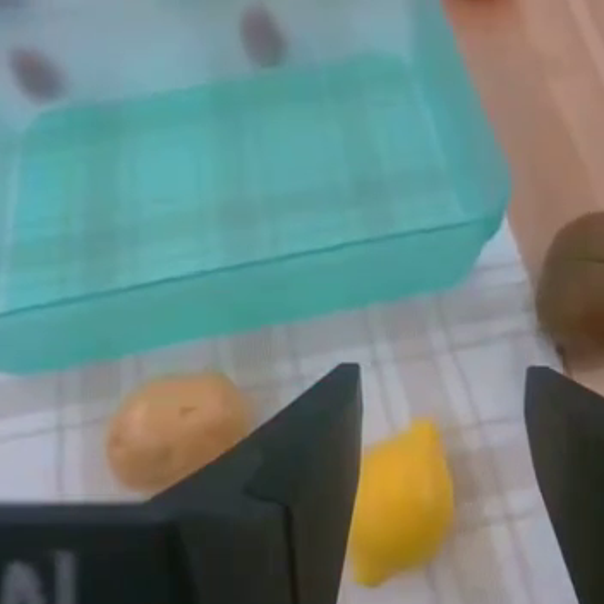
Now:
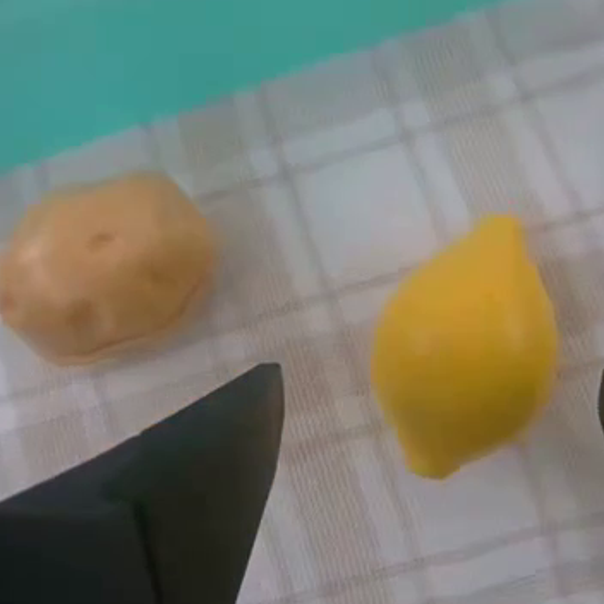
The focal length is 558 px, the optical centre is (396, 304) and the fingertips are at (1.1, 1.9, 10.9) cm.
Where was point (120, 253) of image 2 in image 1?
[196, 419]
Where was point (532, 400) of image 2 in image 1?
[436, 539]
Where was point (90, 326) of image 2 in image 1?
[166, 464]
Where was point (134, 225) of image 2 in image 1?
[207, 404]
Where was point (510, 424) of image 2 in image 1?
[416, 548]
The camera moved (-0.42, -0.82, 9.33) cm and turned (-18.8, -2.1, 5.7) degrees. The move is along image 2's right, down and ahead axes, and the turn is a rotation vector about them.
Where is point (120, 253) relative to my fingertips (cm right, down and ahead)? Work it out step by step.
Same point in image 1: (196, 419)
Lens distortion: small
With the camera's turn undone = (196, 419) rotated by (18.8, 2.1, -5.7) degrees = (225, 252)
Parallax in x = 225 - 120 = 105 px
Pixels from centre = 225 - 396 = -171 px
Depth = (focal length * move right - pixels from centre * move ahead) / parallax = (558 * (-0.42) - (-171) * 9.33) / 105 = (-234.36 - (-1595.43)) / 105 = 1361.07 / 105 = 13.0 cm
Right of the camera = (x - centre x) * depth / focal length = (120 - 396) * 13.0 / 558 = -6.4 cm
Down from the camera = (y - centre y) * depth / focal length = (253 - 304) * 13.0 / 558 = -1.2 cm
From the fingertips = (right, down, depth) - fingertips = (-6.4, -1.2, 13.0) - (1.1, 1.9, 10.9) = (-7.5, -3.1, 2.1) cm
Would closing now pinch that exact spot? no
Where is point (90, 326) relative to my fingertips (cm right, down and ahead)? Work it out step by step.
Same point in image 1: (166, 464)
Lens distortion: small
With the camera's turn undone = (166, 464) rotated by (18.8, 2.1, -5.7) degrees = (206, 296)
Parallax in x = 206 - 90 = 116 px
Pixels from centre = 206 - 396 = -190 px
Depth = (focal length * move right - pixels from centre * move ahead) / parallax = (558 * (-0.42) - (-190) * 9.33) / 116 = (-234.36 - (-1772.7)) / 116 = 1538.34 / 116 = 13.3 cm
Right of the camera = (x - centre x) * depth / focal length = (90 - 396) * 13.3 / 558 = -7.3 cm
Down from the camera = (y - centre y) * depth / focal length = (326 - 304) * 13.3 / 558 = 0.5 cm
From the fingertips = (right, down, depth) - fingertips = (-7.3, 0.5, 13.3) - (1.1, 1.9, 10.9) = (-8.4, -1.4, 2.4) cm
Would closing now pinch that exact spot? no
